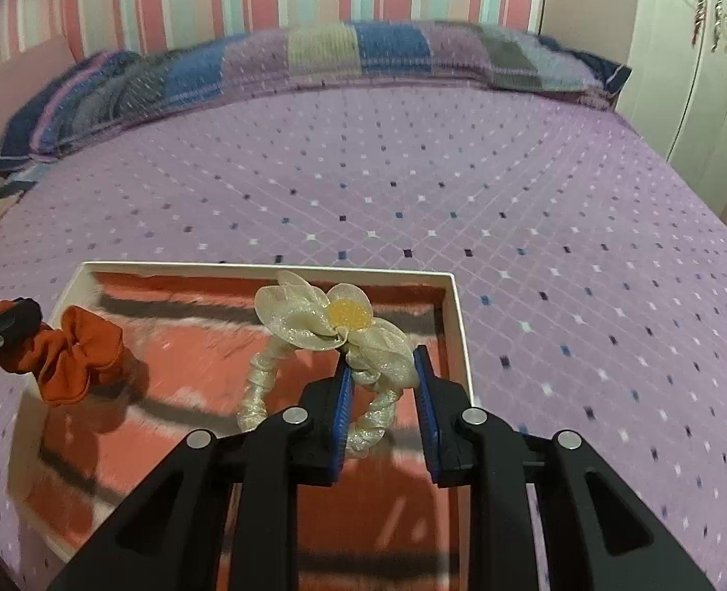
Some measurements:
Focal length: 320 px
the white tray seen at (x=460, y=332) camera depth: 6.9 in
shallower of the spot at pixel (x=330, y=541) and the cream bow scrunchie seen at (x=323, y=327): the cream bow scrunchie seen at (x=323, y=327)
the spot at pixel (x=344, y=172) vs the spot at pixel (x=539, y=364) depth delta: 5.9 in
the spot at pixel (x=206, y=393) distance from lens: 7.3 in
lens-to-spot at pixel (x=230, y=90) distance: 22.3 in
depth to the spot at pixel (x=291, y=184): 13.0 in
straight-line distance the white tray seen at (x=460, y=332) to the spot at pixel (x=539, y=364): 2.9 in
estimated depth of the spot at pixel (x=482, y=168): 13.9 in
